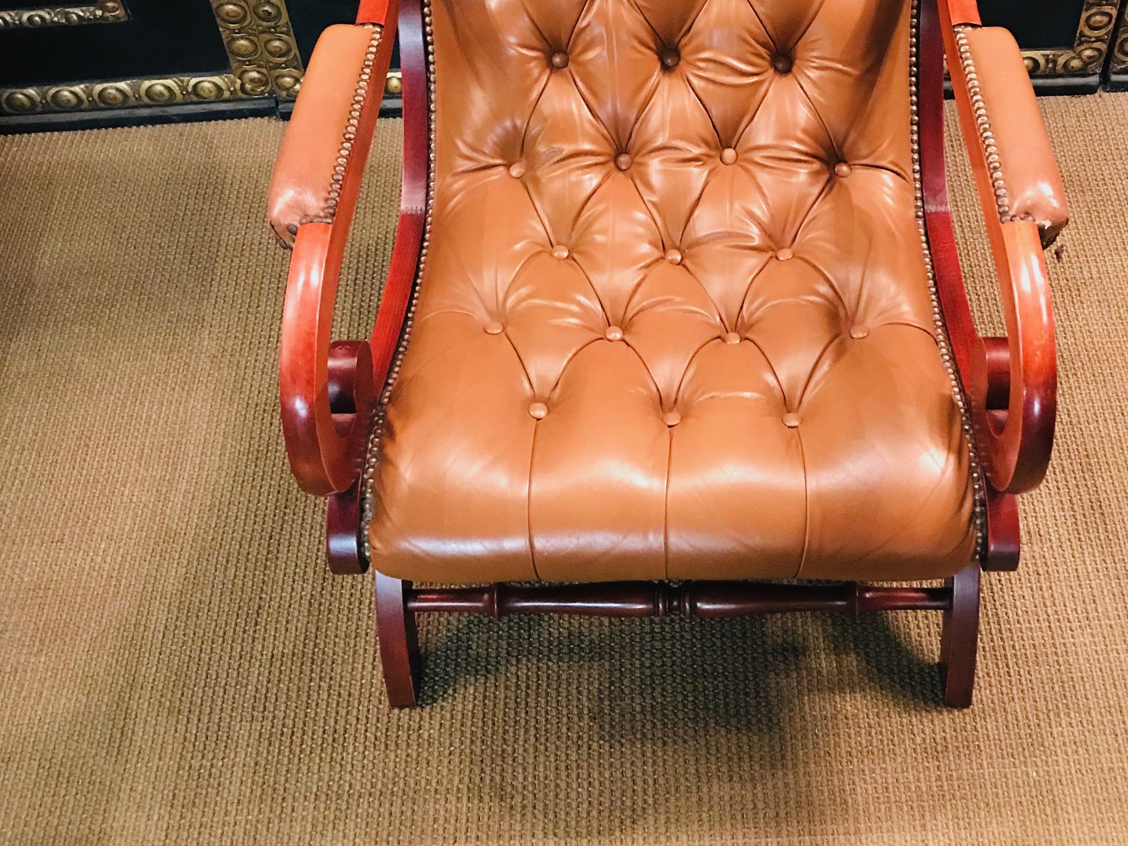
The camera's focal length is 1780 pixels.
Prompt: Now determine: the wooden chair leg near (961,638) or the leather armrest pad near (318,127), which is farther from the camera?
Response: the wooden chair leg

